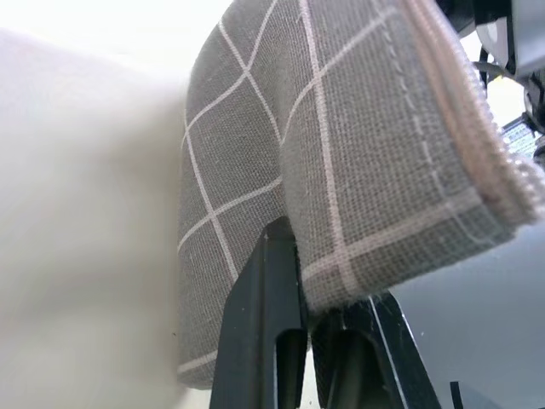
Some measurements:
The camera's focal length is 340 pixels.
In terms of distance from the camera, does the spot at (x=422, y=103) exceed the spot at (x=194, y=319)?
No

which one closer to camera, the spot at (x=371, y=32) or the spot at (x=220, y=27)?
The closer one is the spot at (x=371, y=32).

For this image, determine the depth of the spot at (x=278, y=217). Answer in cm.
8.9 centimetres, roughly.

Guess how far the spot at (x=262, y=160) is from the lens. Answer in cm.
It's 10.7 centimetres away.

Measure how far the spot at (x=198, y=326) and the spot at (x=278, y=217) are from each other. Answer in cm.
4.4 centimetres or so.

